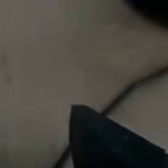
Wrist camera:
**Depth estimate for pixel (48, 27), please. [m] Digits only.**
0.146

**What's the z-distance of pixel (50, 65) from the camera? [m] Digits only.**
0.137

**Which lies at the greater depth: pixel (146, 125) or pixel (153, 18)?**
pixel (153, 18)

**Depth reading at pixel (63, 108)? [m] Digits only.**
0.129

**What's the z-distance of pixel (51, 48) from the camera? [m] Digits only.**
0.141

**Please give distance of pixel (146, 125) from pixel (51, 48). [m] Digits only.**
0.043

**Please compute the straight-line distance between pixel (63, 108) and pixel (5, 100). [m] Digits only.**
0.020

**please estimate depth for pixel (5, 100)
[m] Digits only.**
0.126

